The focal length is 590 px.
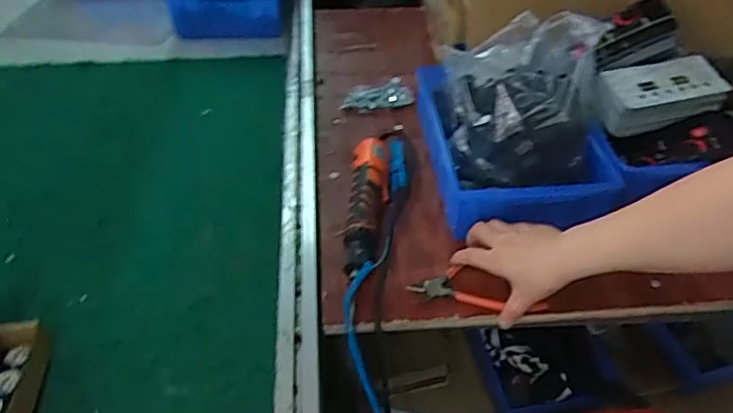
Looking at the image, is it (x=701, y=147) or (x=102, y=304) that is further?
(x=701, y=147)

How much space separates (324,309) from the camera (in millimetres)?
648

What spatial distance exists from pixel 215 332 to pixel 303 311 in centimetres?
9.3

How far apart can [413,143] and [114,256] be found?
43.8cm

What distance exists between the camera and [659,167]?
717 mm

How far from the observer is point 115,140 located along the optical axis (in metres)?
0.820

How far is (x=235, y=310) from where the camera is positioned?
0.626 metres

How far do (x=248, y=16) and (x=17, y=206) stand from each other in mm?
491

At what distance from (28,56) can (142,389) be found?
29.02 inches

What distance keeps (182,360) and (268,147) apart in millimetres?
346

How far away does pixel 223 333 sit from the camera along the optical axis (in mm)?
601

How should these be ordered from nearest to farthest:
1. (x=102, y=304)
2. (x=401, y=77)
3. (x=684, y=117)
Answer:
(x=102, y=304) < (x=684, y=117) < (x=401, y=77)

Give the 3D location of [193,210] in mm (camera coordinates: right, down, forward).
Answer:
(-216, 5, 734)

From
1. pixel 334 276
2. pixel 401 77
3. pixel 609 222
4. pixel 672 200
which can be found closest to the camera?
pixel 672 200

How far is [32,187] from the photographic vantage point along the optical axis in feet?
2.485

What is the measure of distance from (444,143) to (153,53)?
57.9 cm

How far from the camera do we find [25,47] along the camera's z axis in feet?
3.326

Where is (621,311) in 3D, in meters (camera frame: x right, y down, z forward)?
(0.285, 0.117, 0.657)

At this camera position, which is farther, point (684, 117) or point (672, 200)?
point (684, 117)

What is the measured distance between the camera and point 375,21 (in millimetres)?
1143

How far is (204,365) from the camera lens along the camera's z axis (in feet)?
1.880

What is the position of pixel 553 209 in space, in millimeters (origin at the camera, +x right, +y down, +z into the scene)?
(212, 3, 667)

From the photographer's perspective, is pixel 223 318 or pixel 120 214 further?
pixel 120 214
